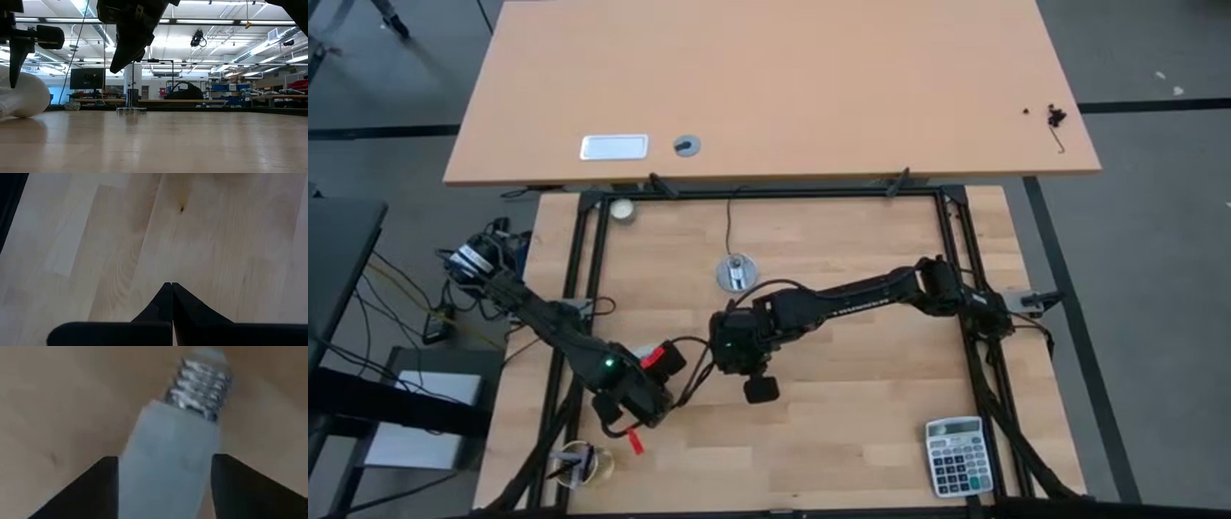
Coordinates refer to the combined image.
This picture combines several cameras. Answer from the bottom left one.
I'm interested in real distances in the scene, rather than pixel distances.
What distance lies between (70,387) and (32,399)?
2.2 centimetres

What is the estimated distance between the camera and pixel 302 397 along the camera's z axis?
0.169 m

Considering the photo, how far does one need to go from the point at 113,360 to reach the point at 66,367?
24mm

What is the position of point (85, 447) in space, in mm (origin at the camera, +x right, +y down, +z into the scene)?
(-36, 7, 193)

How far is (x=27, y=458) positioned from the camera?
0.660ft

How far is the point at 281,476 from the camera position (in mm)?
184

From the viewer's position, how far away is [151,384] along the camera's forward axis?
0.176 m

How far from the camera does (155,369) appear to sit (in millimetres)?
173

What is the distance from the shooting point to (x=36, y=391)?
186 millimetres

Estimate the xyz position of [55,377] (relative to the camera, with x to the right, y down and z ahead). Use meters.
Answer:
(-0.049, -0.027, 0.182)

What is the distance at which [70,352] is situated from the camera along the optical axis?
17.6 cm

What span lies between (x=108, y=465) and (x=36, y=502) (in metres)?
0.131

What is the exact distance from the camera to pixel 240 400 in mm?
173

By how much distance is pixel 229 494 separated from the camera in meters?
0.092

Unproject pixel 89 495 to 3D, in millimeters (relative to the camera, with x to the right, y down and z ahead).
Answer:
(-14, 13, 78)
